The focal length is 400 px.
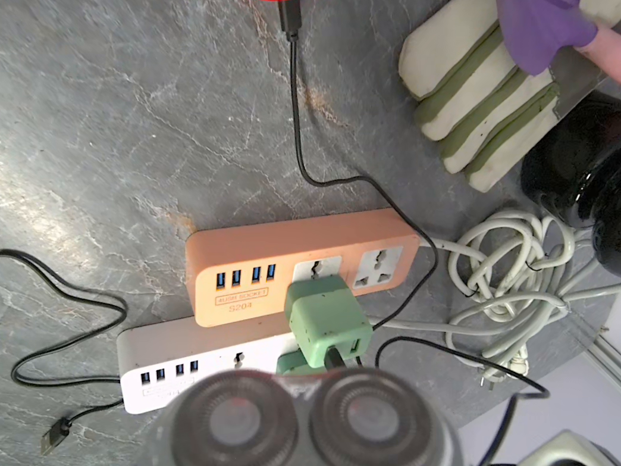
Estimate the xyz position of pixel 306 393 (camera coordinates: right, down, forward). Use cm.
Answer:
(-0.1, 2.6, 6.9)

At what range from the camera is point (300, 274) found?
0.840 ft

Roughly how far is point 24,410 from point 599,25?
44.2cm

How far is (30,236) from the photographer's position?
19.9cm

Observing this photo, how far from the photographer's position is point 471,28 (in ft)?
0.75

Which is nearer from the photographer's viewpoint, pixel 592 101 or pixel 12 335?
pixel 12 335

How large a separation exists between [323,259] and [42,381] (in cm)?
20.3

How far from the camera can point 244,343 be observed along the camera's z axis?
0.27 meters

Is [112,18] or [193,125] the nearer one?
[112,18]

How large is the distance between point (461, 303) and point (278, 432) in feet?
1.34

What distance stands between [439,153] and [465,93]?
0.04 m

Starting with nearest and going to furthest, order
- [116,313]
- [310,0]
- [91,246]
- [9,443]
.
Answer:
1. [310,0]
2. [91,246]
3. [116,313]
4. [9,443]

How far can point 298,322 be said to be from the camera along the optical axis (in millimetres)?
245

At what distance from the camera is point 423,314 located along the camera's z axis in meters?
0.42

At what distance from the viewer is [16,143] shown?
0.17 meters

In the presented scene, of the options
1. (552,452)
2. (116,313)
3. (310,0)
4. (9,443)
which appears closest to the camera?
(552,452)

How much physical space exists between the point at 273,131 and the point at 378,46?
71 mm

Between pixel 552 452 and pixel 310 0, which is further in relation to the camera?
pixel 310 0

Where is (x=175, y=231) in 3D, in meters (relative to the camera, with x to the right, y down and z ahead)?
(-0.081, -0.001, 0.234)

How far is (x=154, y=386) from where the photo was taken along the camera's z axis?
0.857ft

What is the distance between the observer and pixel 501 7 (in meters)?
0.21

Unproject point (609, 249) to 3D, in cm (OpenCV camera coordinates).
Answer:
(20.5, 1.1, 28.8)

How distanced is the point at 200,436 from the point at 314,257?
0.19 m
